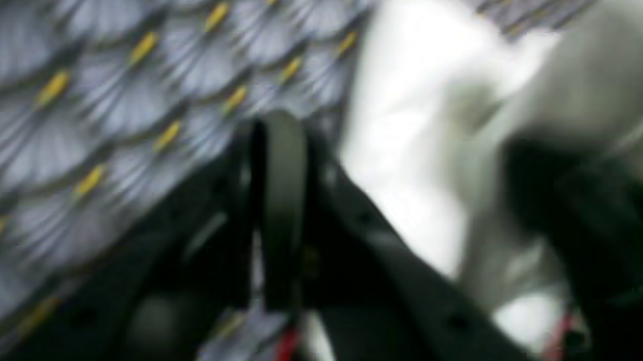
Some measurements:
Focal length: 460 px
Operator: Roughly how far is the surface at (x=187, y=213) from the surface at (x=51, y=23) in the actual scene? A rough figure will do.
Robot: 0.06 meters.
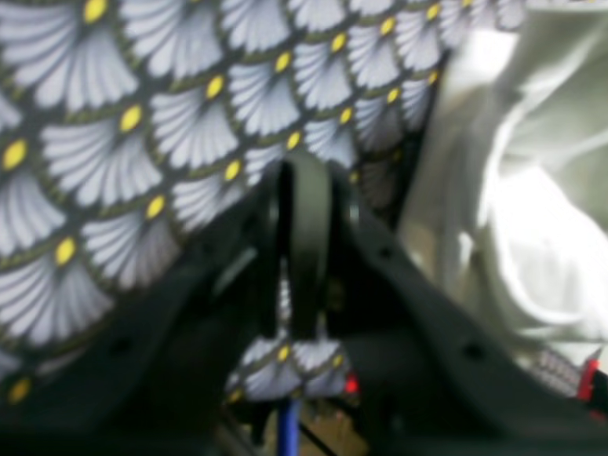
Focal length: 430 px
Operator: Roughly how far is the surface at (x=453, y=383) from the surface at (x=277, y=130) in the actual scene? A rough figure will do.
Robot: 0.11 meters.
